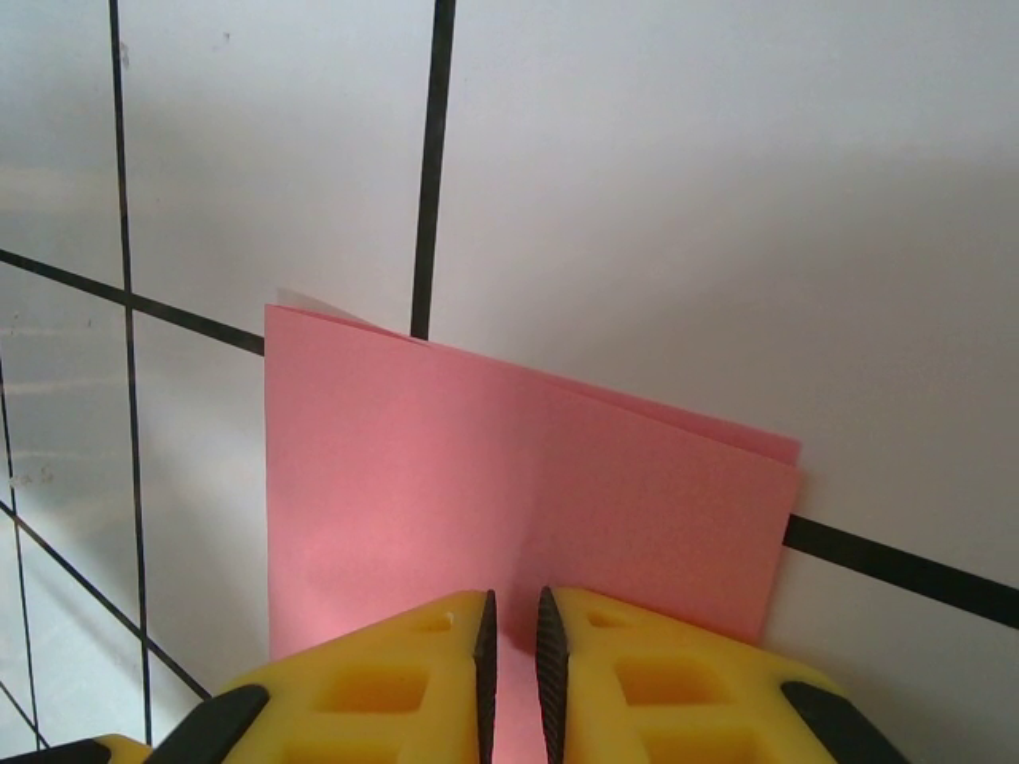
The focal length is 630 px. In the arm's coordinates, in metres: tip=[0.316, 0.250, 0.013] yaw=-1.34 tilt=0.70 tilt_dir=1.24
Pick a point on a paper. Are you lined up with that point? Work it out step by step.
Paper: at (437, 470)
Where the gripper would land if lowered vertically: (531, 614)
Error right in the picture ≈ -0.018 m
Error up in the picture ≈ 0.020 m
Picture right, in the arm's axes = (cos(yaw), sin(yaw)) = (cos(-1.34), sin(-1.34)) = (0.229, -0.973)
Picture up, in the arm's axes = (-sin(yaw), cos(yaw)) = (0.973, 0.229)
Move = error right × picture right + error up × picture up = -0.018 × (0.229, -0.973) + 0.020 × (0.973, 0.229) = (0.015, 0.022) m
Goal = tip + move = (0.316, 0.250) + (0.015, 0.022) = (0.331, 0.272) m
Length of the move = √(0.015² + 0.022²) = 0.027 m
Lined up (within 0.02 m)? 0.027 ≥ 0.02, so no
